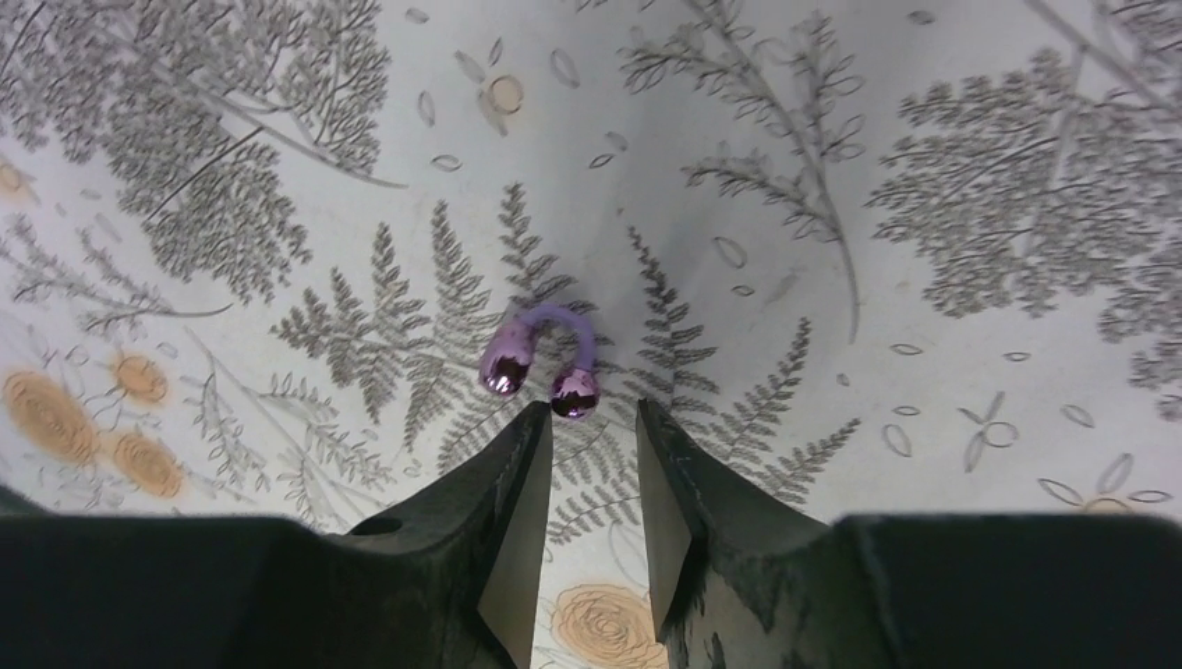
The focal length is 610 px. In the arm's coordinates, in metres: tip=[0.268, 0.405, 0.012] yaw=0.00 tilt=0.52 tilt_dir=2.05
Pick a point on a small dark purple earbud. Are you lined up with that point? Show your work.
Small dark purple earbud: pixel (506, 358)
Spot straight below the gripper: (593, 414)
Offset right in the picture ≈ -0.020 m
Offset up in the picture ≈ 0.015 m
Picture right, in the arm's axes = (cos(yaw), sin(yaw)) = (cos(0.00), sin(0.00)) = (1.000, 0.000)
Picture up, in the arm's axes = (-sin(yaw), cos(yaw)) = (0.000, 1.000)
Move = offset right * picture right + offset up * picture up = -0.020 * (1.000, 0.000) + 0.015 * (0.000, 1.000) = (-0.020, 0.015) m
Target = tip + move = (0.268, 0.405) + (-0.020, 0.015) = (0.248, 0.420) m
Distance to move = sqrt((-0.020)^2 + 0.015^2) = 0.025 m
Lined up (within 0.02 m)? 0.025 >= 0.02, so no
